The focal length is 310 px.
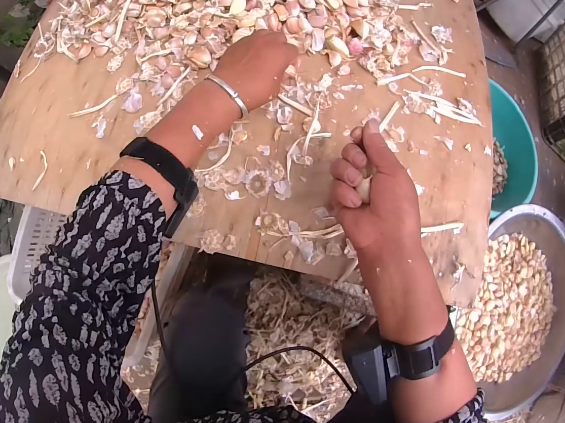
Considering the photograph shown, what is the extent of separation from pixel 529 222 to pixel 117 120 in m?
1.096

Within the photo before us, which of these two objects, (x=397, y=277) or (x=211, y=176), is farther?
(x=211, y=176)

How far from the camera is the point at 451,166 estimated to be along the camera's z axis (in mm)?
378

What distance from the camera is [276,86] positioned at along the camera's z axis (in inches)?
12.35

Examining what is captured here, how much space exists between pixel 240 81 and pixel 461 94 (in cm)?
33.3

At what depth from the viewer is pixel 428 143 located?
381 millimetres

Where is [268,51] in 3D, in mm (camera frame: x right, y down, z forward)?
(-10, -175, 308)

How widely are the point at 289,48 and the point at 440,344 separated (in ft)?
1.121

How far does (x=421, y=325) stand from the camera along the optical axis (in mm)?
238

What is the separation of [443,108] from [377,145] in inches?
8.40

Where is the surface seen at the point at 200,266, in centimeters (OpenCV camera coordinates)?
(-20.3, 13.7, 75.1)

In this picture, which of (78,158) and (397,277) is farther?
(78,158)

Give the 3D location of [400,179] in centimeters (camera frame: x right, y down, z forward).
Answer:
(10.1, -2.9, 25.1)

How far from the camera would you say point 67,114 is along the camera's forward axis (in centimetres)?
39.4

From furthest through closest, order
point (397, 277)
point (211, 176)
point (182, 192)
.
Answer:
point (211, 176), point (182, 192), point (397, 277)

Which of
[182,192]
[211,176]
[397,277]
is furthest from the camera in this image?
[211,176]

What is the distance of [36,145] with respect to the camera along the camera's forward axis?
38.9cm

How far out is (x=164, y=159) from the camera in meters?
0.255

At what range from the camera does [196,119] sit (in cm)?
27.0

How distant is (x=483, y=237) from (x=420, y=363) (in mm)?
226

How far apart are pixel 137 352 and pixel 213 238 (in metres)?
0.291

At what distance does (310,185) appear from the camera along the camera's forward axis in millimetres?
370
